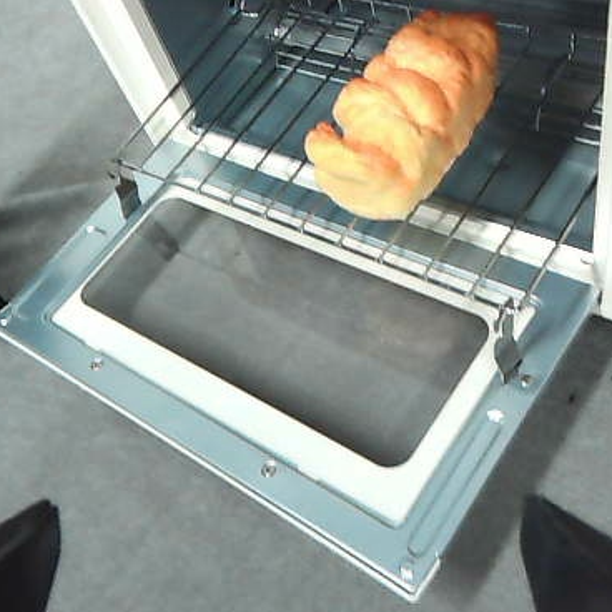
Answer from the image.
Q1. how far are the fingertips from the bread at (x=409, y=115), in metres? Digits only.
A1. 0.243

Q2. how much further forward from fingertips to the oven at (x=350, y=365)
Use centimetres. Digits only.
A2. 26.8

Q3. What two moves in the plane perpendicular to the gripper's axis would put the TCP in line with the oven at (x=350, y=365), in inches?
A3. 1.3 to the right, 3.4 down

